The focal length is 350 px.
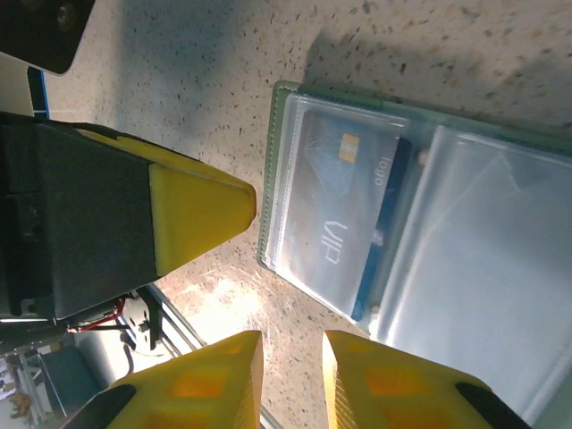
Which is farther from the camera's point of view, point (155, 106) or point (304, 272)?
point (155, 106)

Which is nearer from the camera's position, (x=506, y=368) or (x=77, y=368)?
(x=506, y=368)

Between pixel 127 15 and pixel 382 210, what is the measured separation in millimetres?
269

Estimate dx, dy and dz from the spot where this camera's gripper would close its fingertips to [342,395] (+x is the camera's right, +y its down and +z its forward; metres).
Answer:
(0.009, -0.002, -0.029)

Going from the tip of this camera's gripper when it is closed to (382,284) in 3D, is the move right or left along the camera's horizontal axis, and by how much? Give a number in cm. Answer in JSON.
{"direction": "right", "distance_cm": 3.9}

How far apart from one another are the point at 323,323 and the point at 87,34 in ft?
1.19

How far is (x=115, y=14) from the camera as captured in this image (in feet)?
0.96

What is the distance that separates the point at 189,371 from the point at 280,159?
0.12m

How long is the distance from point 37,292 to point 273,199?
108mm

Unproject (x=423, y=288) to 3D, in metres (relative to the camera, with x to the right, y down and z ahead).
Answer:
(0.053, 0.027, 0.135)

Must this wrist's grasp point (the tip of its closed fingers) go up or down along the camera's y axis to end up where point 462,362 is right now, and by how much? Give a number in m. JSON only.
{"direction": "down", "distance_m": 0.019}

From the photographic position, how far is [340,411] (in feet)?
0.22

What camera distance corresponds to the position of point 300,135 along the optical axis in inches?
6.32

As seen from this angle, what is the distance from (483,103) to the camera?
0.11m

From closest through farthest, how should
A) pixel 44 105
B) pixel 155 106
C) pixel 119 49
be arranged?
pixel 155 106
pixel 119 49
pixel 44 105

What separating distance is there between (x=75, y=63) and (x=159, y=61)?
0.20 meters

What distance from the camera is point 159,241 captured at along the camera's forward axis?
10.7 cm

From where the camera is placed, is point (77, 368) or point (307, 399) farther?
point (77, 368)

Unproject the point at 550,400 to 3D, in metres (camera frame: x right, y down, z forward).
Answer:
(0.085, 0.059, 0.112)

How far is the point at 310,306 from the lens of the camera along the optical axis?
19.5 centimetres

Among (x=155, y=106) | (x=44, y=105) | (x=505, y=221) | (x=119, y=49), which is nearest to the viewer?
(x=505, y=221)

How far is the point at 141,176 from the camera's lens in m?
0.10

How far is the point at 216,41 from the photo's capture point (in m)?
0.20

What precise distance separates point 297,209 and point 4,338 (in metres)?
0.32

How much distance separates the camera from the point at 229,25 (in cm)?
19.4

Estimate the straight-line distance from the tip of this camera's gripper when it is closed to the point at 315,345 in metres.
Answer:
0.12

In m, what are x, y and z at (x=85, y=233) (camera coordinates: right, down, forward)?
(-0.061, 0.005, 0.106)
